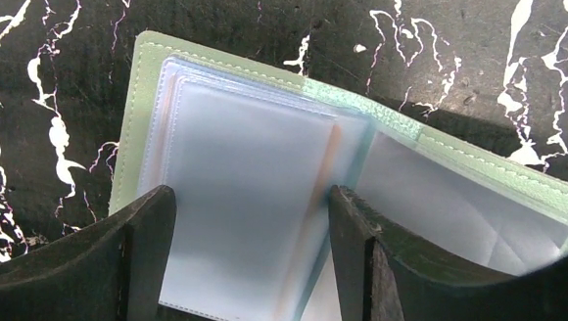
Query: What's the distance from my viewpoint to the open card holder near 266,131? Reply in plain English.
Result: About 145 mm from the camera.
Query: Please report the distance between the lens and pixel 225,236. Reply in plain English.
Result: The camera is 160 mm from pixel 225,236.
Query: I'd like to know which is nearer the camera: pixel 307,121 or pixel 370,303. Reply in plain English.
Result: It looks like pixel 370,303 is nearer.
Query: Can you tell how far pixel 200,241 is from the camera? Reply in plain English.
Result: Around 162 mm.
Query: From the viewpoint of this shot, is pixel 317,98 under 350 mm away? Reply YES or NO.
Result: YES
